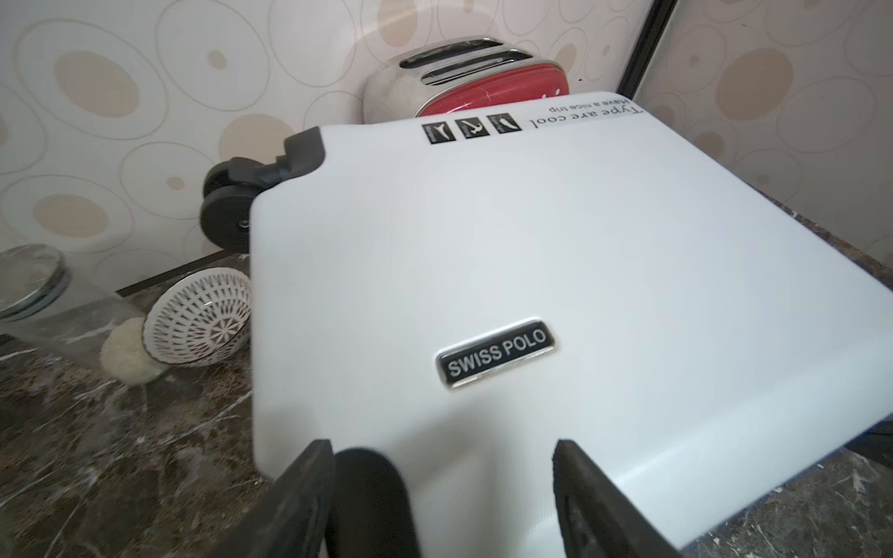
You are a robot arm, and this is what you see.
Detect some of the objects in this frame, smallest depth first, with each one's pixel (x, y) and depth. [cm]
red toaster: [450, 76]; 35.8 cm
white plastic basket: [203, 319]; 37.4 cm

